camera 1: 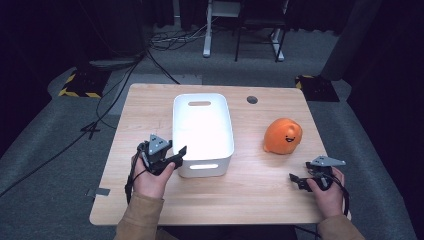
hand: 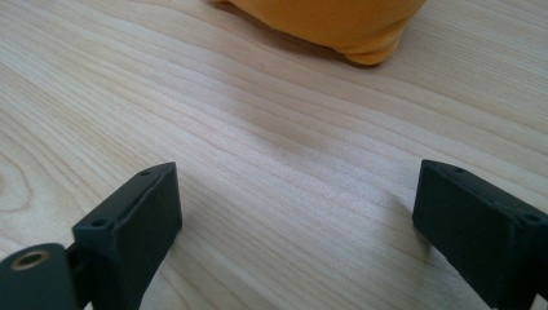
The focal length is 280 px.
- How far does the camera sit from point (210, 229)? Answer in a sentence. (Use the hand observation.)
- Relative to the camera, point (210, 229) sits at a depth of 101 mm.
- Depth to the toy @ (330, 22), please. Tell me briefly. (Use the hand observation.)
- From the lens, the toy @ (330, 22) is about 115 mm away.
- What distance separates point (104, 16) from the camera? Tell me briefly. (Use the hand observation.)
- By my estimate, point (104, 16) is 158 mm from the camera.
